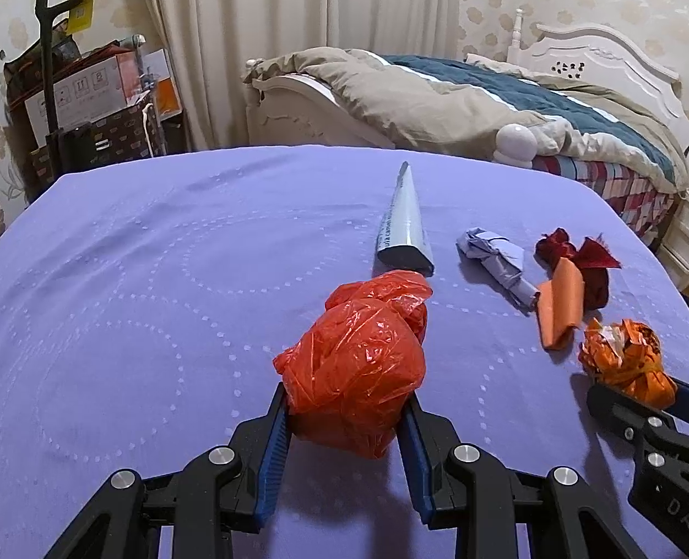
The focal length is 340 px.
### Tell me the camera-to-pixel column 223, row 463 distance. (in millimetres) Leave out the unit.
67

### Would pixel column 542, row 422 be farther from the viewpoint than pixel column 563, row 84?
nope

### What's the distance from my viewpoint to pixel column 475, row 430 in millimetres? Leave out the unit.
129

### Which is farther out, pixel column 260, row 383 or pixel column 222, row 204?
pixel column 222, row 204

